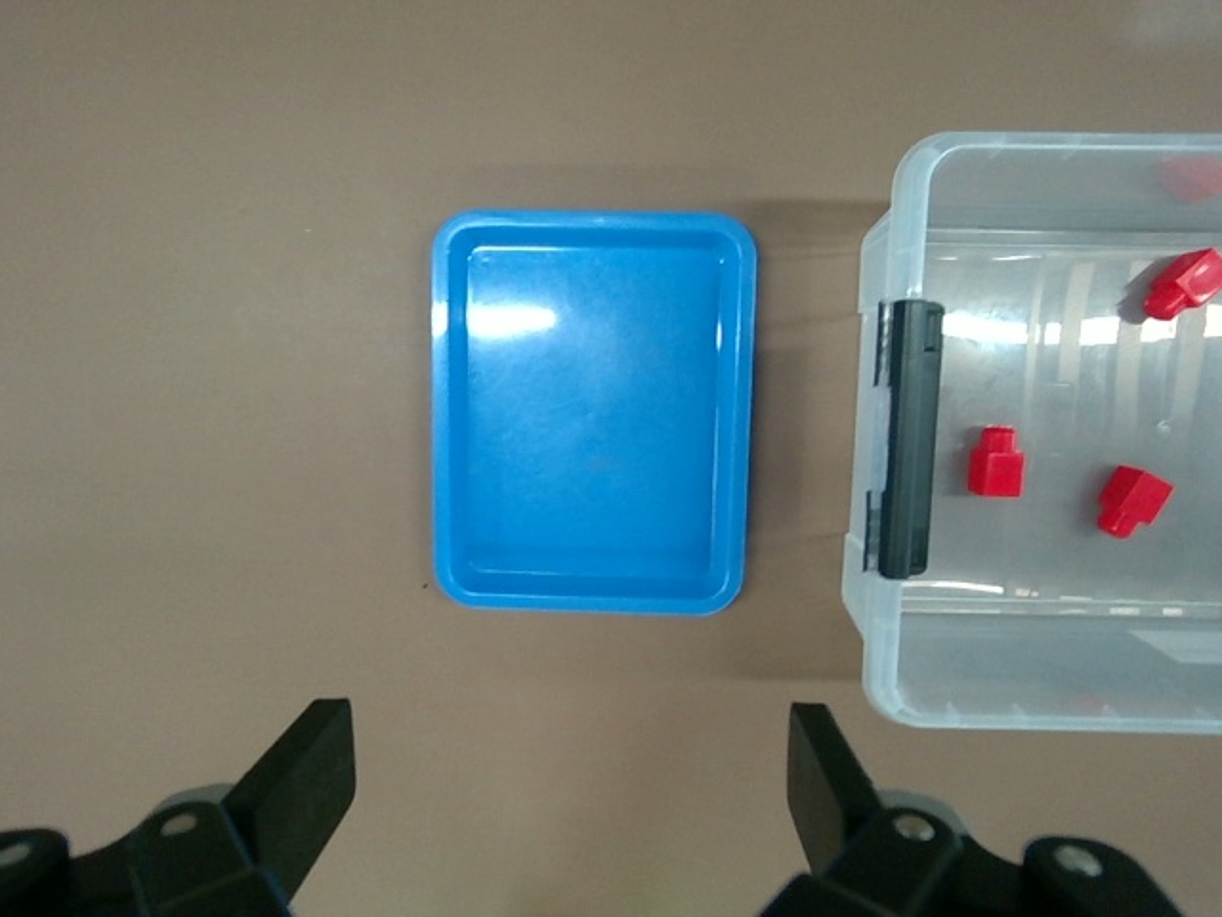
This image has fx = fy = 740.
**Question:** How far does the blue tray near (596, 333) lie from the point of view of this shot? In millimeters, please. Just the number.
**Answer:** 635

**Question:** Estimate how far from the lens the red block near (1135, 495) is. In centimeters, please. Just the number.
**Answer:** 60.7

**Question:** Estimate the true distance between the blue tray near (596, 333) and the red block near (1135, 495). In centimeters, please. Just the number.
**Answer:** 46.8

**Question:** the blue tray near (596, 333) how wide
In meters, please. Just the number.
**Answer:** 0.264

